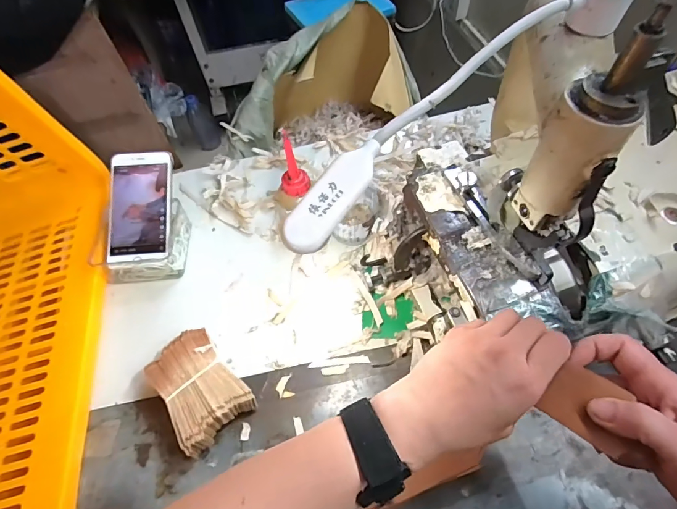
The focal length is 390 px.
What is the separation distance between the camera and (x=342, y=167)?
0.243 m

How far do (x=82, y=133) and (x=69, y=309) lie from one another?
51.49 inches

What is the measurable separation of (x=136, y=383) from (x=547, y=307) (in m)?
0.447

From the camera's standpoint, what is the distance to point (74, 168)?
55.8 cm

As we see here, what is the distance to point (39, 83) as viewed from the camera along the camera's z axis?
1.347m

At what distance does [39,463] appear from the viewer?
0.405 m

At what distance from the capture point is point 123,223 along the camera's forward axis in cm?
51.8

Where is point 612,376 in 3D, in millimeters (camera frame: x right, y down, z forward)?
(199, 88, 267)

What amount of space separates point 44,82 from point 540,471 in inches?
67.54

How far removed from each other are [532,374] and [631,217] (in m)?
0.243

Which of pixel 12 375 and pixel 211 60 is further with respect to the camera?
pixel 211 60

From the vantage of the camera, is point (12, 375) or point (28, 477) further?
point (12, 375)

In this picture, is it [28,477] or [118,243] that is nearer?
[28,477]

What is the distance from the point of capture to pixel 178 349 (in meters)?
0.435

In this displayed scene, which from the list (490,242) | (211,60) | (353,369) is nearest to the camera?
(490,242)

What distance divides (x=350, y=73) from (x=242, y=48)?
65.3cm

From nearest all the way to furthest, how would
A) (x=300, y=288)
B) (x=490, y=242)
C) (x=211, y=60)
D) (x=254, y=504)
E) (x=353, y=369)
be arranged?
(x=254, y=504)
(x=490, y=242)
(x=353, y=369)
(x=300, y=288)
(x=211, y=60)

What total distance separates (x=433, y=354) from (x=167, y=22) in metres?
2.165

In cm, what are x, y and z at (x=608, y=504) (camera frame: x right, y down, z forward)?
(26.9, 24.8, 36.7)

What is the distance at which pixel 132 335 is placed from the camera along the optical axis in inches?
19.94

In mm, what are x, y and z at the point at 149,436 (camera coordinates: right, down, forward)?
(-196, 190, 425)

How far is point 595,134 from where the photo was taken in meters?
0.229

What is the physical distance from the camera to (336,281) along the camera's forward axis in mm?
510
